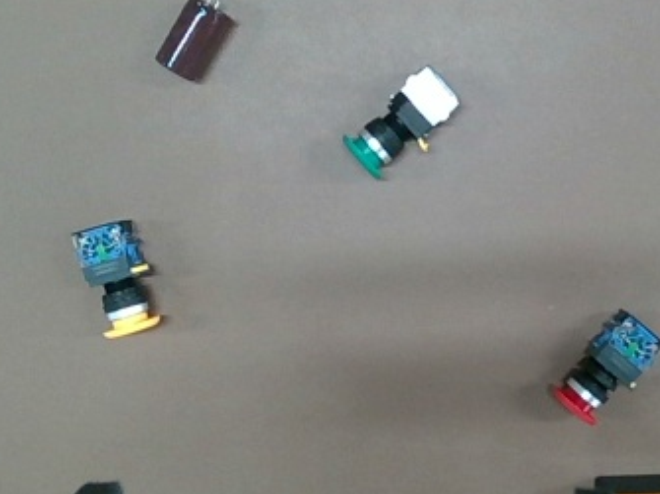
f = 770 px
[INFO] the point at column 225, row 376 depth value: 22.5 inches
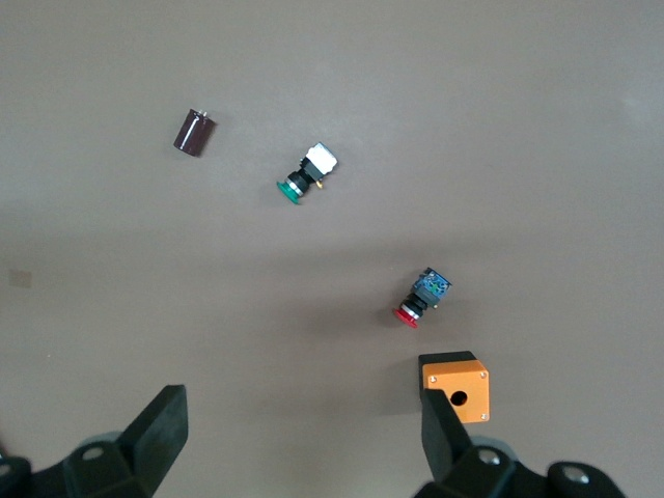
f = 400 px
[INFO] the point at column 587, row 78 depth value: 19.9 inches
